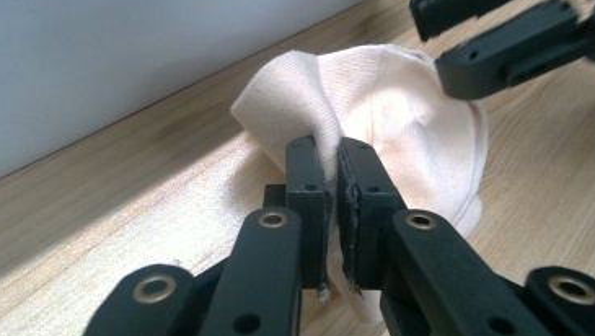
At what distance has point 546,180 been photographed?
16.6 centimetres

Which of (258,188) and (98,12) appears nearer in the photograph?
(98,12)

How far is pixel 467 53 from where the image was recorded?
115 mm

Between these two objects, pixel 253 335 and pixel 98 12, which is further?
pixel 98 12

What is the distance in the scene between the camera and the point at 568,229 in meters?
0.156

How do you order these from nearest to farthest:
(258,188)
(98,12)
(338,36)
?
(98,12) < (258,188) < (338,36)

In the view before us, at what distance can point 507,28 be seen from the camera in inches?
4.34

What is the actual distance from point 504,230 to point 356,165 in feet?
0.325

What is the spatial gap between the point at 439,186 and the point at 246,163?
0.237 feet

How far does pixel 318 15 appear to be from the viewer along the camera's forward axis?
17.4 cm

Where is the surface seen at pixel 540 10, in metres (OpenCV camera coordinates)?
(0.074, -0.048, 0.107)

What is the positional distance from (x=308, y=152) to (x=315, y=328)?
0.063 meters

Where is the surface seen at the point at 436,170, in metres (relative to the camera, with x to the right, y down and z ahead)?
(0.049, 0.001, 0.124)

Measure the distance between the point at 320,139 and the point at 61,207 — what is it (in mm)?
92

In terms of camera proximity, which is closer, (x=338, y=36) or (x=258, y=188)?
(x=258, y=188)

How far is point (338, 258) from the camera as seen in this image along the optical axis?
98 millimetres

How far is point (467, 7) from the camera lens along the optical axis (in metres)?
0.136

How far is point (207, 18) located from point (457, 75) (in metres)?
0.087

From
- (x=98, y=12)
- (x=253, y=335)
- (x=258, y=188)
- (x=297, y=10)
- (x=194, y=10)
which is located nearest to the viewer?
(x=253, y=335)

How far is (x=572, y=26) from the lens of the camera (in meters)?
0.104

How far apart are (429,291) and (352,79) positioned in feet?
0.278

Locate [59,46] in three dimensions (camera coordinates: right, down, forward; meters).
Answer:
(-0.062, -0.032, 0.093)

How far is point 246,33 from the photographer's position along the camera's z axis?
14.6 cm
